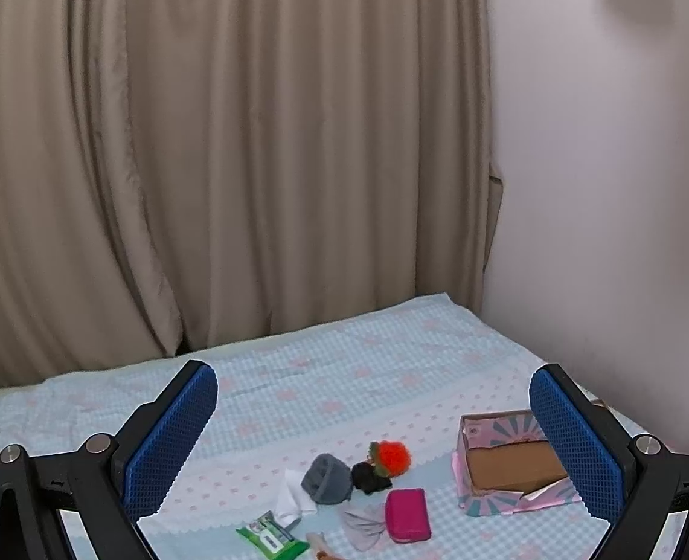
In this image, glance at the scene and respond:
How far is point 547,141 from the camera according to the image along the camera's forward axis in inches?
33.96

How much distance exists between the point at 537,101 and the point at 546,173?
0.209 m

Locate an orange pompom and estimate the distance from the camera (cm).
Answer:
[392, 457], 64.5 cm

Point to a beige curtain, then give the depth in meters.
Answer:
(164, 131), 0.837 meters

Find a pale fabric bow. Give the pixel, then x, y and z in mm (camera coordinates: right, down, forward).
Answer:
(363,528), at (25, 436, 545)

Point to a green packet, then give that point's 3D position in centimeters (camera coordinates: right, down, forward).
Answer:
(273,540), at (-13.2, 45.3, 52.2)

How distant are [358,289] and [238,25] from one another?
860 millimetres

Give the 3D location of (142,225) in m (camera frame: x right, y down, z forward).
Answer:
(-0.511, -0.131, 0.832)

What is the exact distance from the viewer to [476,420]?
62.7 centimetres

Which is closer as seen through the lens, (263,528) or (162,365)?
(263,528)

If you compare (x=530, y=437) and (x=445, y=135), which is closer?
(x=530, y=437)

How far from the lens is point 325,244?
1096 millimetres

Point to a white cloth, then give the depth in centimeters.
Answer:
(295, 499), 60.6 centimeters

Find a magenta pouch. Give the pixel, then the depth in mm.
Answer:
(409,516), 522 mm

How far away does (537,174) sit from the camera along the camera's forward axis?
0.936 metres

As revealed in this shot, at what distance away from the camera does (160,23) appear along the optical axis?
0.708m

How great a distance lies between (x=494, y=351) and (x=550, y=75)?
0.797m

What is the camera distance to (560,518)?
481 mm

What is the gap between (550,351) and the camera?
103.1 cm

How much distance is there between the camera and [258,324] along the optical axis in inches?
44.24

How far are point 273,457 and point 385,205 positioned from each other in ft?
2.549

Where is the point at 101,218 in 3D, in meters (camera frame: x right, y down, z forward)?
(-0.626, -0.148, 0.793)

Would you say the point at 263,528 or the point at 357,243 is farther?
the point at 357,243
